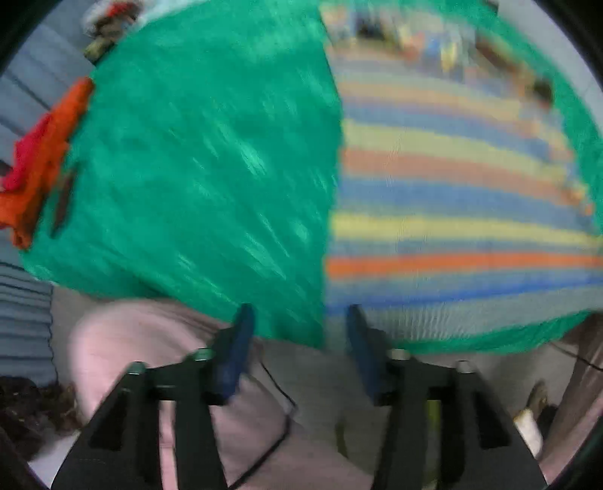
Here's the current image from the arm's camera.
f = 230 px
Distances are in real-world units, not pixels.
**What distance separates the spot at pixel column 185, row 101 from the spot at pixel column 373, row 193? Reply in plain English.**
It comes to 27.8 cm.

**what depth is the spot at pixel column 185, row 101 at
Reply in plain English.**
Roughly 24.4 cm from the viewpoint.

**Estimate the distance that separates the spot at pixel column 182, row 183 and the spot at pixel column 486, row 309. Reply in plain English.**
Roughly 28.9 cm in a straight line.

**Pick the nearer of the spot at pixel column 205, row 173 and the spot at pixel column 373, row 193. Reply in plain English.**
The spot at pixel column 373, row 193, I think.

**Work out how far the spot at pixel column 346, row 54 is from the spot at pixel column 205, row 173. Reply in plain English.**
Somewhere around 23.0 cm.

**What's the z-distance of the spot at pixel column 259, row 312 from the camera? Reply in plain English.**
Roughly 16.3 cm from the viewpoint.

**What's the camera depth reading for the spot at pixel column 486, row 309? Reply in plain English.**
I'd estimate 13.0 cm.

